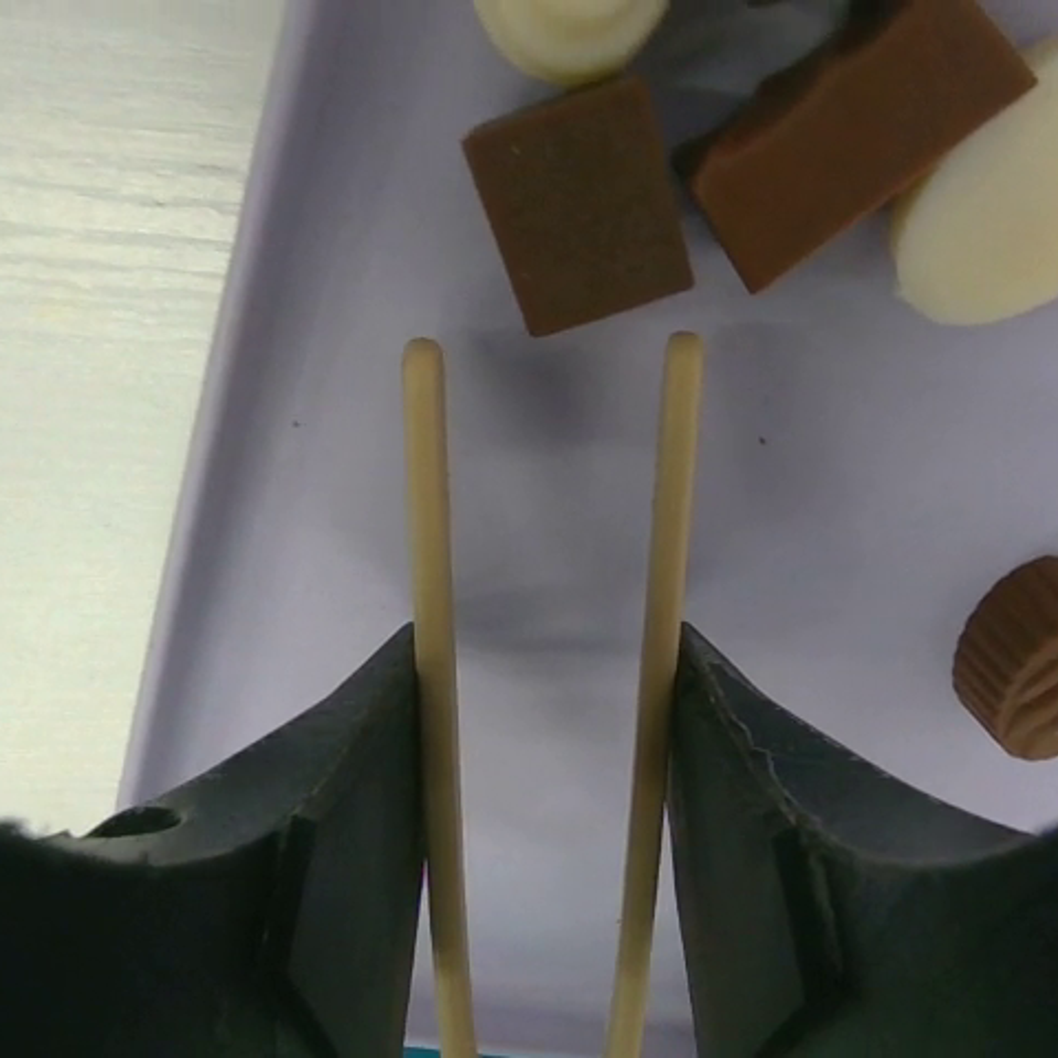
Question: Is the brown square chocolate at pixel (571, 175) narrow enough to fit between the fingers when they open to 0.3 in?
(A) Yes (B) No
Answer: (B)

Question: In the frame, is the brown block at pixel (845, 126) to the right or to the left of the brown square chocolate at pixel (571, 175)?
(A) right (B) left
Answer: (A)

